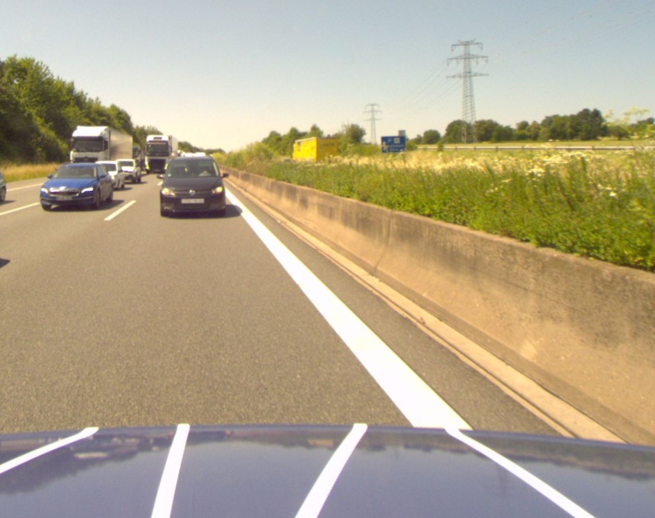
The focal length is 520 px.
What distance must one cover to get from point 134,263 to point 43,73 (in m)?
68.9

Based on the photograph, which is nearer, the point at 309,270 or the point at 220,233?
the point at 309,270

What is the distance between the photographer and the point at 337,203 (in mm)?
9845

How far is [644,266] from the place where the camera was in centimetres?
391

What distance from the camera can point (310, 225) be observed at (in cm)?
1129

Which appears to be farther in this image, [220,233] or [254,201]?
[254,201]

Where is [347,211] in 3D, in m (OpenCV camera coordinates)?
(0.25, -0.79, 8.97)

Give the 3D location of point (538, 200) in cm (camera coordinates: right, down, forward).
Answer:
(193, -62, 575)

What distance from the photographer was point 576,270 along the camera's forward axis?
4197mm

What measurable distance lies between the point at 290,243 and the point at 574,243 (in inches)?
254

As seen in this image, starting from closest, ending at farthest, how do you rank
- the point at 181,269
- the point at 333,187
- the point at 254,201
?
the point at 181,269 < the point at 333,187 < the point at 254,201

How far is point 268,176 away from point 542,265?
1404cm

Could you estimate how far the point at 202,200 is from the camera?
13196mm

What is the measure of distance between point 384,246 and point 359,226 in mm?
1091

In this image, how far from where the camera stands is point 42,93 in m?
60.4

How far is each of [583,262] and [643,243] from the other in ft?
2.05

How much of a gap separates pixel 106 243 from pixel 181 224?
3.33 m

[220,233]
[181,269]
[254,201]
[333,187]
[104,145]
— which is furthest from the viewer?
[104,145]

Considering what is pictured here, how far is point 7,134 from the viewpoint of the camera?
44.5 metres

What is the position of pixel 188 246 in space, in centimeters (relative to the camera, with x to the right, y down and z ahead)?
(-266, -18, 974)

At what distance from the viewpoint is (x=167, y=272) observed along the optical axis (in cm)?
756

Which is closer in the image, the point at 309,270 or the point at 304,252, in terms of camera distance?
the point at 309,270

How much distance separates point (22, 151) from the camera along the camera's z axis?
47483 mm
